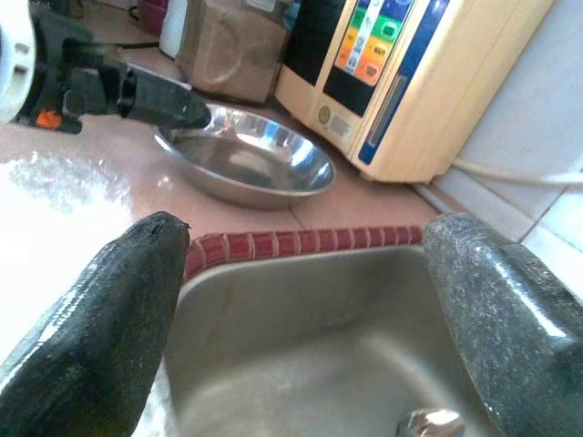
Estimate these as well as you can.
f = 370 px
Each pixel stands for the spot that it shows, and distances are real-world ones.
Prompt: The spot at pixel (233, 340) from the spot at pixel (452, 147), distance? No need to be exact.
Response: Approximately 320 millimetres

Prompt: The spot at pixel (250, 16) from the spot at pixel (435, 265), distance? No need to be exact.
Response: Approximately 416 millimetres

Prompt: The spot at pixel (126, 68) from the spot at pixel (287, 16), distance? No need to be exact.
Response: Approximately 309 millimetres

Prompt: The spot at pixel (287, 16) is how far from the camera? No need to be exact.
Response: Approximately 454 millimetres

